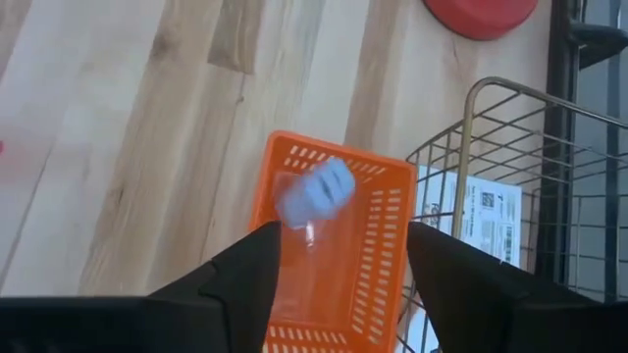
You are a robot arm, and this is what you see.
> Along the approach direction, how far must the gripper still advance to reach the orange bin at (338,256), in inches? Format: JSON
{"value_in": 5.3}
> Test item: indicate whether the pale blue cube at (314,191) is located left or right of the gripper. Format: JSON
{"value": "left"}
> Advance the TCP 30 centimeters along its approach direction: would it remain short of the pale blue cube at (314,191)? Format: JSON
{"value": false}
